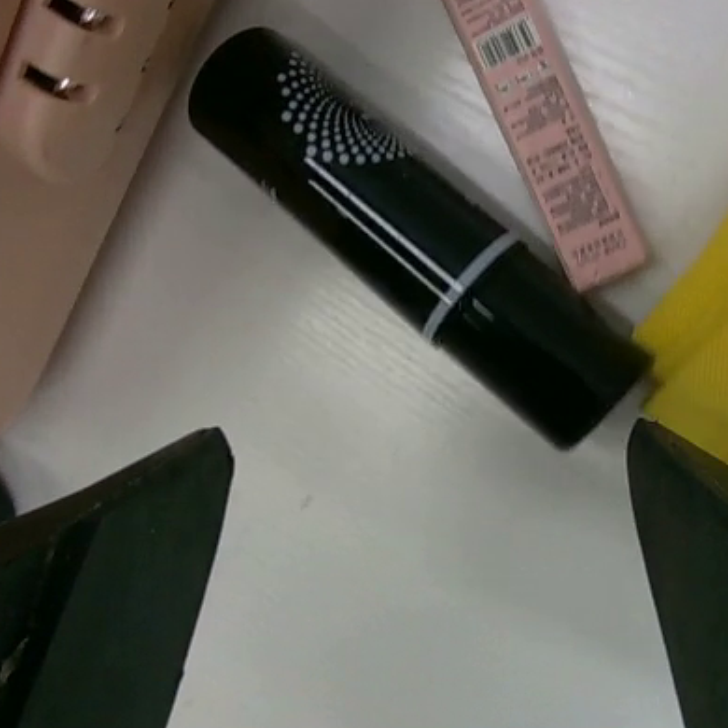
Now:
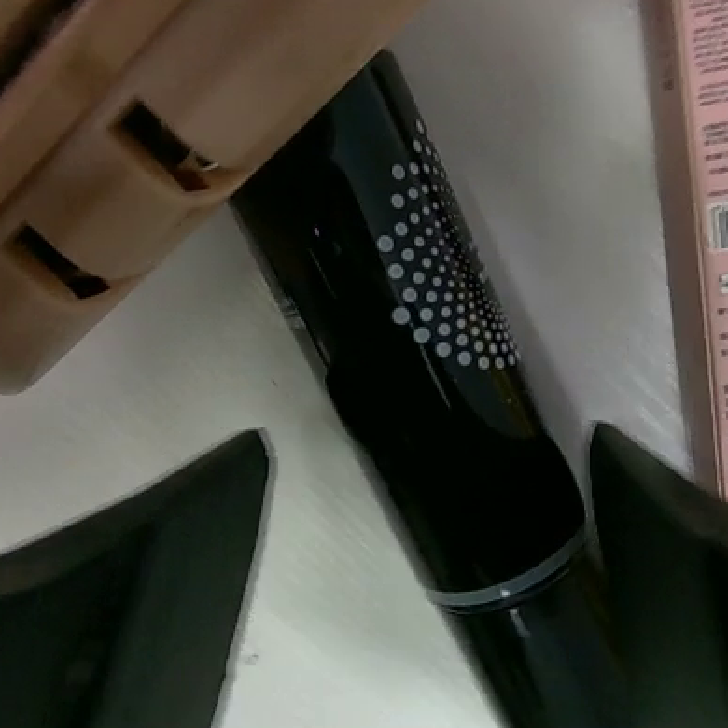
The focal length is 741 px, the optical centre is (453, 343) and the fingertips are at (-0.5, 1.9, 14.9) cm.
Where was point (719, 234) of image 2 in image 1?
[486, 58]
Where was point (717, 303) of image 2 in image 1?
[501, 104]
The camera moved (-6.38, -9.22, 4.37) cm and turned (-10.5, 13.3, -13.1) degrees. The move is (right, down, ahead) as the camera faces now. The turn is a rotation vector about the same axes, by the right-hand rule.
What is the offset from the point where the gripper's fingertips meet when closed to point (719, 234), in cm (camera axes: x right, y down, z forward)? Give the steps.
In image 1: (486, 58)
Lens distortion: small
Without the rotation = (486, 58) rotated by (10.5, -13.3, 13.1) degrees = (396, -117)
Disparity in y = -117 − 234 = -351 px
Pixels from centre = -117 − 343 = -460 px
Depth = (focal length × move down − pixels from centre × move ahead) / disparity = (741 × (-9.22) − (-460) × 4.37) / (-351) = (-6832.02 − (-2010.2)) / (-351) = -4821.82 / (-351) = 13.7 cm
Right of the camera = (x − centre x) × depth / focal length = (719 − 453) × 13.7 / 741 = 4.9 cm
Down from the camera = (y − centre y) × depth / focal length = (234 − 343) × 13.7 / 741 = -2.0 cm
Offset = (right, down, depth) − fingertips = (4.9, -2.0, 13.7) − (-0.5, 1.9, 14.9) = (5.4, -3.9, -1.2) cm
Between the fingers? no
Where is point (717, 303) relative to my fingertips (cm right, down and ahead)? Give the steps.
In image 1: (501, 104)
Lens distortion: small
Without the rotation = (501, 104) rotated by (10.5, -13.3, 13.1) degrees = (400, -59)
Disparity in y = -59 − 303 = -362 px
Pixels from centre = -59 − 343 = -402 px
Depth = (focal length × move down − pixels from centre × move ahead) / disparity = (741 × (-9.22) − (-402) × 4.37) / (-362) = (-6832.02 − (-1756.74)) / (-362) = -5075.28 / (-362) = 14.0 cm
Right of the camera = (x − centre x) × depth / focal length = (717 − 453) × 14.0 / 741 = 5.0 cm
Down from the camera = (y − centre y) × depth / focal length = (303 − 343) × 14.0 / 741 = -0.8 cm
Offset = (right, down, depth) − fingertips = (5.0, -0.8, 14.0) − (-0.5, 1.9, 14.9) = (5.5, -2.7, -0.9) cm
Between the fingers? no
